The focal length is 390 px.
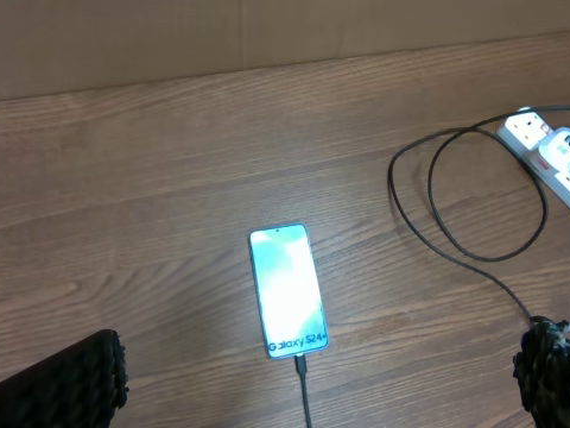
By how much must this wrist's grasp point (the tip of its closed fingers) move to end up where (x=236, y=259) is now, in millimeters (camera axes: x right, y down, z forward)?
(-66, 24, 399)

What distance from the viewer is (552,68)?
24.57 inches

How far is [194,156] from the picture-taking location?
1.730 feet

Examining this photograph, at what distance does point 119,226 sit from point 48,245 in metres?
0.08

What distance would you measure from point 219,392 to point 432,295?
295 millimetres

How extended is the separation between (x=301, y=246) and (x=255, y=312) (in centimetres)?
9.8

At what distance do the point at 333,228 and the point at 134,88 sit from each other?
0.34 metres

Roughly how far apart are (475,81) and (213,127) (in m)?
0.42

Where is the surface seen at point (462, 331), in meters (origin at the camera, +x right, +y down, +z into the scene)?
(0.235, 0.155, 0.493)

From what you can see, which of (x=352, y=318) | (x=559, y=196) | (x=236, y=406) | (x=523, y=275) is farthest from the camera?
(x=559, y=196)

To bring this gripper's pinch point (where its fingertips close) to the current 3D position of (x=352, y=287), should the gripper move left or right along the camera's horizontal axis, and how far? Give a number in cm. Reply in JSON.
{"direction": "right", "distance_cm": 8.2}

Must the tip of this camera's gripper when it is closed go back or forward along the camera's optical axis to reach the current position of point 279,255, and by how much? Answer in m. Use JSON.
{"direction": "forward", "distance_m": 0.397}

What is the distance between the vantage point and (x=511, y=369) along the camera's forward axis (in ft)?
1.59

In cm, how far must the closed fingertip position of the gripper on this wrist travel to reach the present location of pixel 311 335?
39.2

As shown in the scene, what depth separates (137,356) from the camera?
1.491 feet

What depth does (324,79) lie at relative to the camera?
57.8 centimetres

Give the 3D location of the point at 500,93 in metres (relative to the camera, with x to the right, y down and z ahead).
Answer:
(0.350, -0.196, 0.600)

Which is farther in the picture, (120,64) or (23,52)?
(120,64)

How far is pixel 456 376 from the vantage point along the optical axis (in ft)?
1.57

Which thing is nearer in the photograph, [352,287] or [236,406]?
[236,406]

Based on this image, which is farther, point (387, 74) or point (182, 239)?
point (387, 74)

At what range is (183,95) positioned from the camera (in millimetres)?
550

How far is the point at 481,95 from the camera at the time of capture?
1.954 feet

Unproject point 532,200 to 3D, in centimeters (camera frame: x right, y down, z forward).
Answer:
(37.3, -2.1, 55.4)

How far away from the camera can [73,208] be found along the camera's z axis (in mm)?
495

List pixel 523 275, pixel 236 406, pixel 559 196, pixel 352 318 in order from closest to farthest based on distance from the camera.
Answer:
pixel 236 406
pixel 352 318
pixel 523 275
pixel 559 196

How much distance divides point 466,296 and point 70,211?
0.52m
